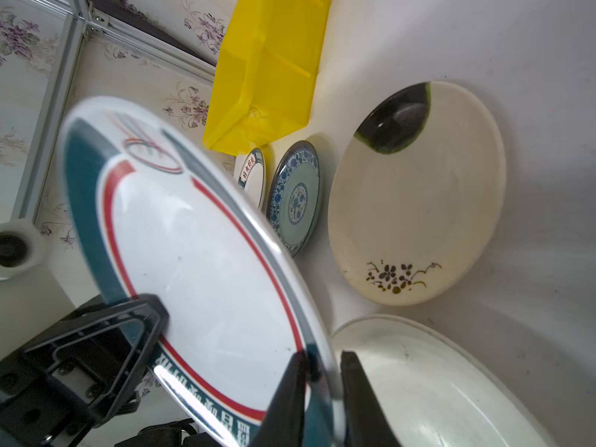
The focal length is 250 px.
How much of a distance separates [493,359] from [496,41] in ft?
0.580

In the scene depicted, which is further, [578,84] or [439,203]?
[439,203]

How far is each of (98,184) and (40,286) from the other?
0.121 metres

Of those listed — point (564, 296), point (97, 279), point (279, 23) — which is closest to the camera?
point (564, 296)

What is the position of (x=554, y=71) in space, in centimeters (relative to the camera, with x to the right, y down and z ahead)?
(13.3, -7.4, 11.7)

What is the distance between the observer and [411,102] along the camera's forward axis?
0.594ft

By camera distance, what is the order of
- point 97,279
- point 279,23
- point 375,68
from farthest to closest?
point 279,23
point 375,68
point 97,279

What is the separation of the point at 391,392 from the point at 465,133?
0.172 meters

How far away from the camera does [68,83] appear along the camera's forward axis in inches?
23.83

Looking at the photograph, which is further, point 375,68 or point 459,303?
point 375,68

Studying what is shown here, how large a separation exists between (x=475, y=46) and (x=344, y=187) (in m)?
0.138

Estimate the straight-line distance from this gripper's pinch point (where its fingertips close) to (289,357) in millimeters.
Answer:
15

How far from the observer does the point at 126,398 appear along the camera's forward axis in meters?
0.179

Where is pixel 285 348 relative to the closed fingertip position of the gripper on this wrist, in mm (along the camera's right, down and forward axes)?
(-12, -1, 11)

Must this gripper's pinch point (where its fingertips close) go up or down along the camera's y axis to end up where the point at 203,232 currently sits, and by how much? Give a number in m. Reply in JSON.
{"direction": "up", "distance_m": 0.046}

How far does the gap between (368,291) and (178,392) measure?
0.148 m

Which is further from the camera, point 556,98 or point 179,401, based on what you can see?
point 179,401

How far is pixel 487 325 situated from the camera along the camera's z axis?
12.8cm

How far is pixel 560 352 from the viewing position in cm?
10.1

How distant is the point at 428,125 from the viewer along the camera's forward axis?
0.573 feet

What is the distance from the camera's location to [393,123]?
0.199 meters

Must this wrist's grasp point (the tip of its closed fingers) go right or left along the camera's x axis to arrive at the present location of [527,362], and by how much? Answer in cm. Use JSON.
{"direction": "right", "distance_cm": 10.2}

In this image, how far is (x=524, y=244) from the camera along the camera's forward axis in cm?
11.8

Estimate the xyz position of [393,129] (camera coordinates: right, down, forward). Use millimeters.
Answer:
(80, -73, 200)

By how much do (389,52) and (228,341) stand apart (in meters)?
0.263

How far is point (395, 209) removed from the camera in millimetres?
195

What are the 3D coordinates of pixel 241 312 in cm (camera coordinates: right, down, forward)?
(-2.6, 3.9, 11.9)
